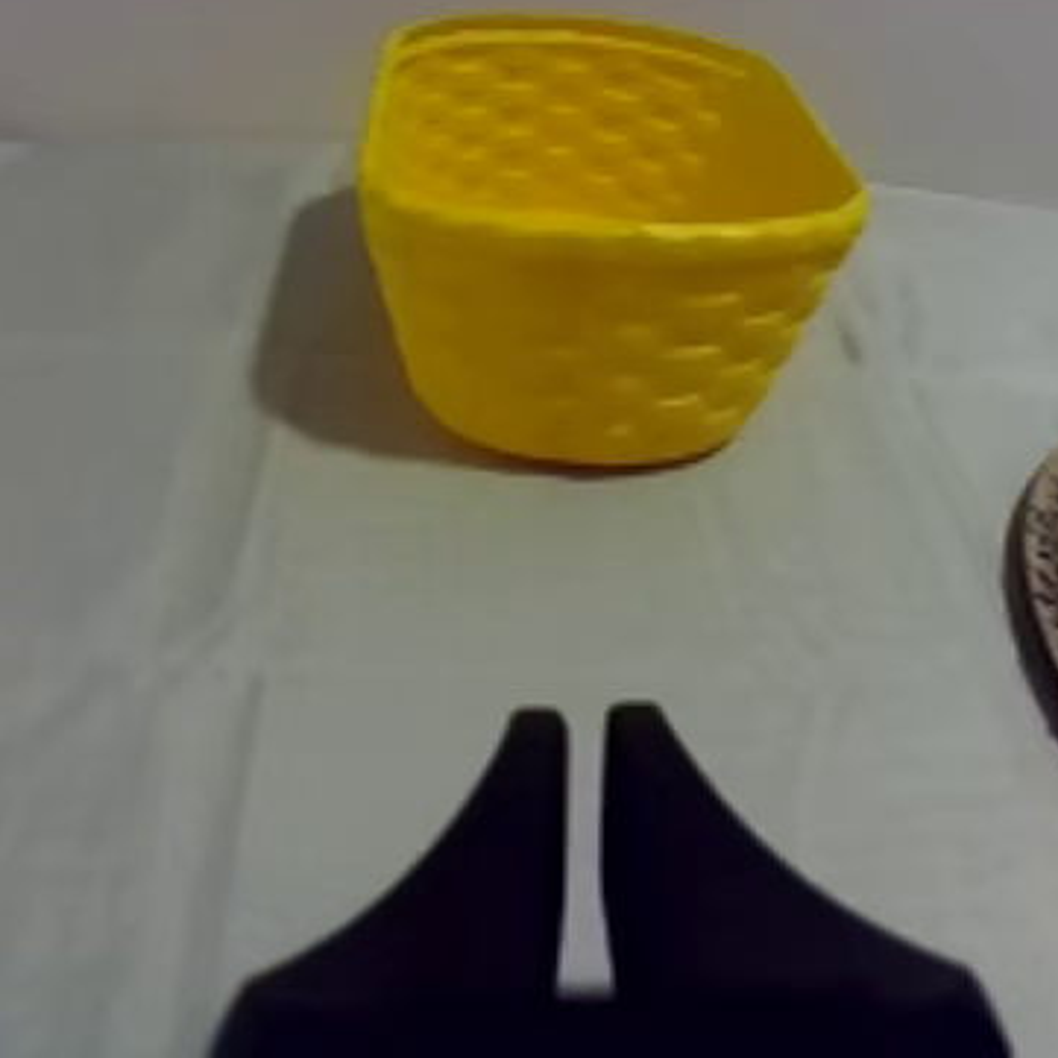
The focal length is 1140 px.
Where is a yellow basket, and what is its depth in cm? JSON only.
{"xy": [613, 191], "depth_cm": 58.3}
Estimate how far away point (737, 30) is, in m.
0.62
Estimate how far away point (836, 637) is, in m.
0.39
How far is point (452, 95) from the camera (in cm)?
53.1
